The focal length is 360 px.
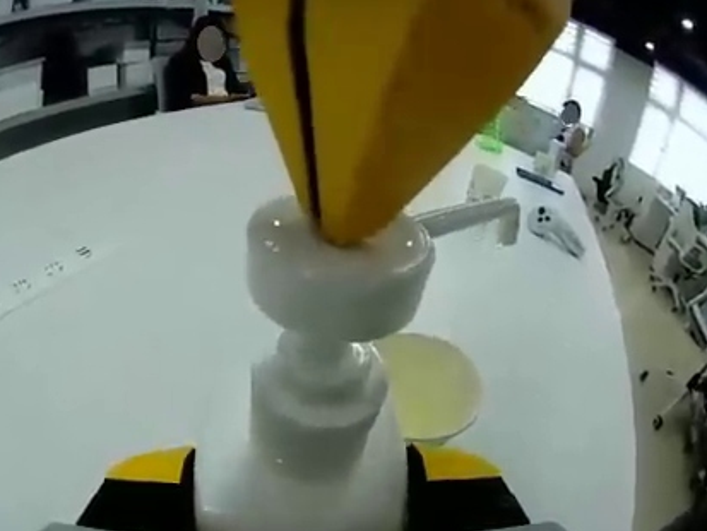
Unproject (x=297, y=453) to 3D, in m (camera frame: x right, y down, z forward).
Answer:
(-0.012, 0.041, 0.072)

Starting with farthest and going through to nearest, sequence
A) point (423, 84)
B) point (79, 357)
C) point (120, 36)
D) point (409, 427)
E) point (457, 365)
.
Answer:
point (120, 36) > point (79, 357) > point (457, 365) > point (409, 427) > point (423, 84)

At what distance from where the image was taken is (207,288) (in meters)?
0.323

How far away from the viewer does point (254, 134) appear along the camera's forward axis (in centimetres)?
81.0

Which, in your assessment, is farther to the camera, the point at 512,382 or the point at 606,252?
the point at 606,252

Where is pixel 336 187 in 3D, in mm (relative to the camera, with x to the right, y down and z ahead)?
(-2, -10, 47)

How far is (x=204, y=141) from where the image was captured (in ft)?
2.345

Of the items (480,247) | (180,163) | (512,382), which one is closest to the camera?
(512,382)

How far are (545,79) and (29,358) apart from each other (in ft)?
19.081

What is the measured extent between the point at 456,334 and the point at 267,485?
29.5 cm

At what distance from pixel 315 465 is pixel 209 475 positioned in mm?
30

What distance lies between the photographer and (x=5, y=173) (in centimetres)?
46.9

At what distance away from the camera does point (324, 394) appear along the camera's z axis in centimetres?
6.8

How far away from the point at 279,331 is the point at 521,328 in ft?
0.874

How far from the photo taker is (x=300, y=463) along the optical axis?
0.073 metres

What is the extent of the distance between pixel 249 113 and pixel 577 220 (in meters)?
0.987

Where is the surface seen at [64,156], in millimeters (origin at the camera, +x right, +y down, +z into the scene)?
(-597, -249, 560)

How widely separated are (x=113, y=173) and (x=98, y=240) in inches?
9.35

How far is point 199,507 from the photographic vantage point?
0.070 meters

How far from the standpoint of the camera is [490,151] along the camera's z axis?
1.240 metres

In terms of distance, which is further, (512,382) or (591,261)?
(591,261)

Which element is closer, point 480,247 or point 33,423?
point 33,423

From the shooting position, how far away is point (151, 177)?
514 millimetres
